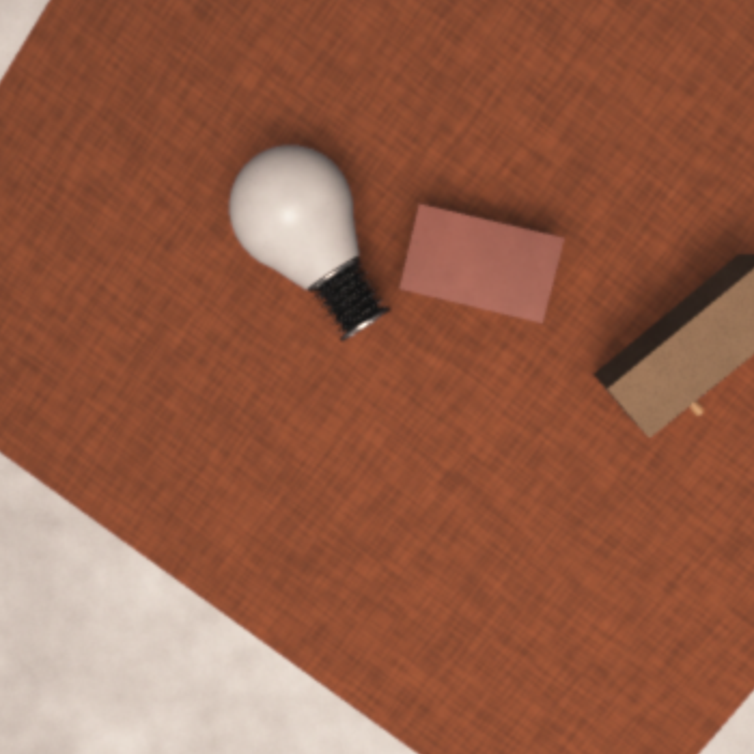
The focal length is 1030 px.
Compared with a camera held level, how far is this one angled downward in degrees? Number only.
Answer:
82
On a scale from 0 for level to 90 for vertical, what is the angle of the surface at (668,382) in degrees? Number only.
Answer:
0
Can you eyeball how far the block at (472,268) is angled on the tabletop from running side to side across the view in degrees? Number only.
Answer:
13
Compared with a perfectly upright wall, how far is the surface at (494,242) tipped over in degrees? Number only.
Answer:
90
